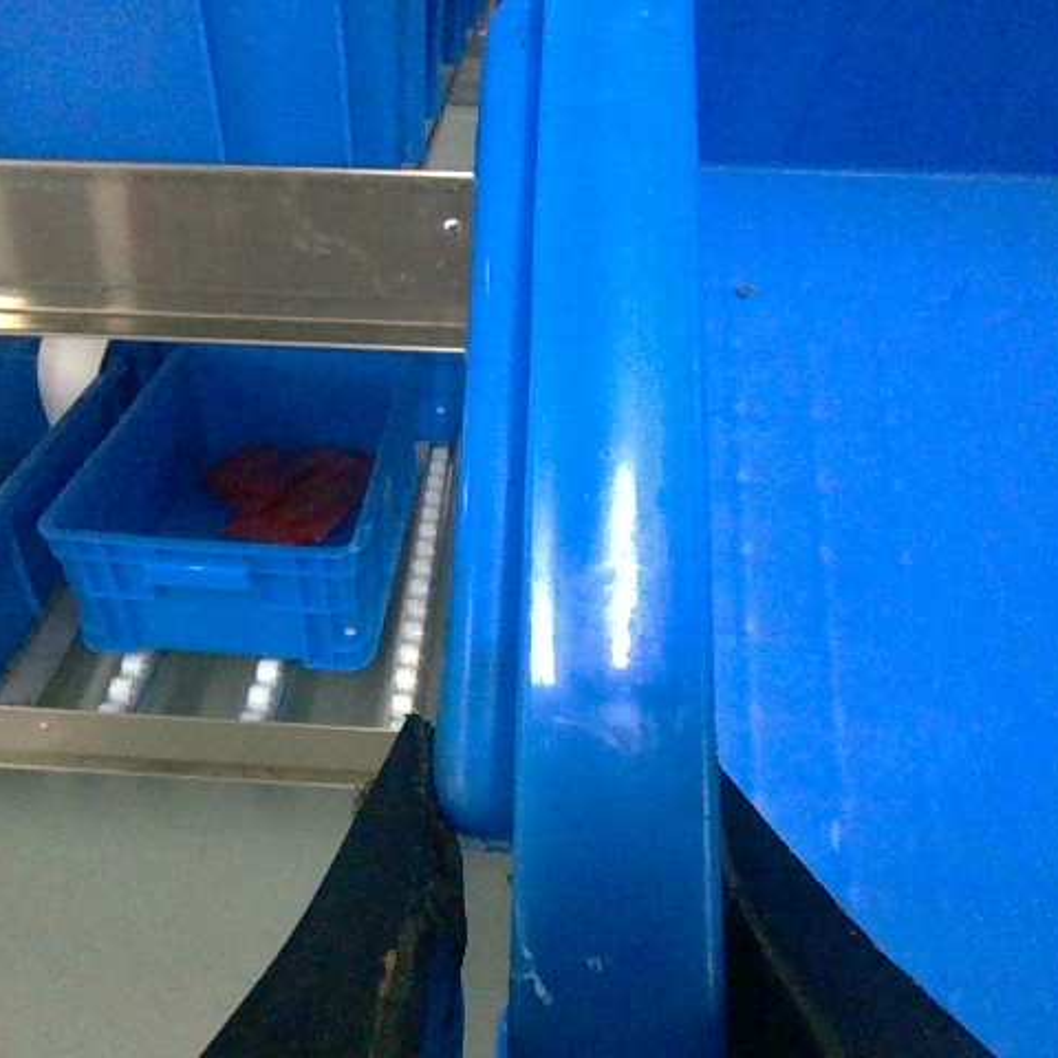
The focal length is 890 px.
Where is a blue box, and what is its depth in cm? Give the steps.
Location: (157, 578)
Edge pixels: (70, 487), (406, 516)
Size in pixels = √((406 - 70)² + (516 - 487)²) = 337 px
Physical size ≈ 32.3 cm
Distance from the camera = focal length · physical size / size in pixels = 890 · 32.3 / 337 = 85.3 cm
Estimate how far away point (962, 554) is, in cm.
23.9
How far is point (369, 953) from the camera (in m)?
0.07
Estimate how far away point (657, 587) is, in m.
0.07
